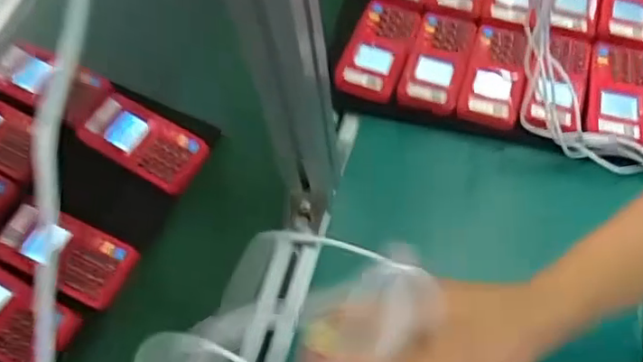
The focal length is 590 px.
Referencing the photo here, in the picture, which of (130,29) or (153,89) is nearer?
(130,29)

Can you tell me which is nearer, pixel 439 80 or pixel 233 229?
pixel 439 80

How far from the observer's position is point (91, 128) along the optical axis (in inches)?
23.20

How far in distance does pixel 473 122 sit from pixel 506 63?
0.08 m

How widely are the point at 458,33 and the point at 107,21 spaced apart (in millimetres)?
362

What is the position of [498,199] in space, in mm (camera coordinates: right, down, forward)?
(218, 22, 709)

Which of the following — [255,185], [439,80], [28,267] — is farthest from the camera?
[255,185]

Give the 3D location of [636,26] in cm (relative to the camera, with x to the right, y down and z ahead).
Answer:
(33.5, -16.4, 59.5)

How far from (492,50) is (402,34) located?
0.10 meters

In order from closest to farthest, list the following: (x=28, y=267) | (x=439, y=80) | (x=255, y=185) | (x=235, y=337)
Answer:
(x=235, y=337), (x=28, y=267), (x=439, y=80), (x=255, y=185)

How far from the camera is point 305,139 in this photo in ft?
1.55

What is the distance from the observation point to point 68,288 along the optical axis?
0.54 metres

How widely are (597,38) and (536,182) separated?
0.594ft

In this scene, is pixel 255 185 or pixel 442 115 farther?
pixel 255 185

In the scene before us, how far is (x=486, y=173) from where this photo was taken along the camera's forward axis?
687mm

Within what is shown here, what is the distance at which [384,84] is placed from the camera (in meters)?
0.60

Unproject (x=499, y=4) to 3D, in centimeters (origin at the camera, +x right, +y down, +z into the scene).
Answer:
(19.4, -19.2, 62.0)

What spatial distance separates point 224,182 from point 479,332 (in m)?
0.40

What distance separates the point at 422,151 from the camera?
664 millimetres

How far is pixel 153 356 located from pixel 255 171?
0.35 m

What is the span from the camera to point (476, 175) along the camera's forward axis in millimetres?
689

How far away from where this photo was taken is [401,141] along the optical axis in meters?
0.66

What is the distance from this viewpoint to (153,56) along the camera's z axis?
62.9cm
